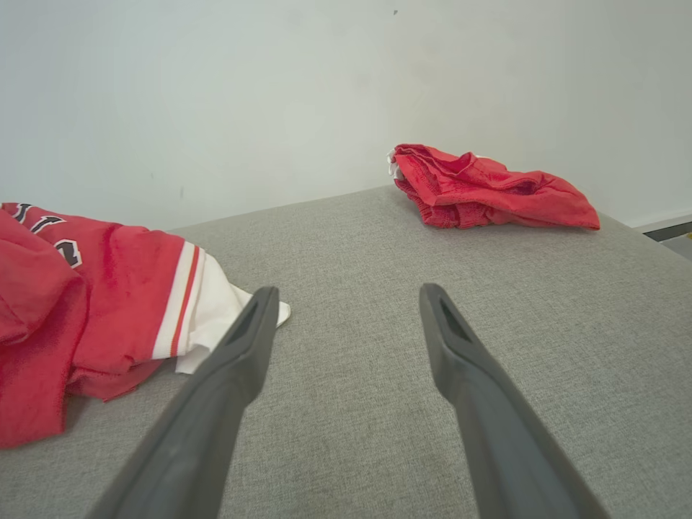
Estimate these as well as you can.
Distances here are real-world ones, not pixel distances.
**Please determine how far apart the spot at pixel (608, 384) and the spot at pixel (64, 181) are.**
712 mm

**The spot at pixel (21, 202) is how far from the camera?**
555 mm

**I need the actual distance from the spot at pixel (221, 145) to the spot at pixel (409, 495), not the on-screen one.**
554 mm

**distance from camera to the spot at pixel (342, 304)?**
258 mm

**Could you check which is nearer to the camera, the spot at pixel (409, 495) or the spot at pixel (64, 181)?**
the spot at pixel (409, 495)

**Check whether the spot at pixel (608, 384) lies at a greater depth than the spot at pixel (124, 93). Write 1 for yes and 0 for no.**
0

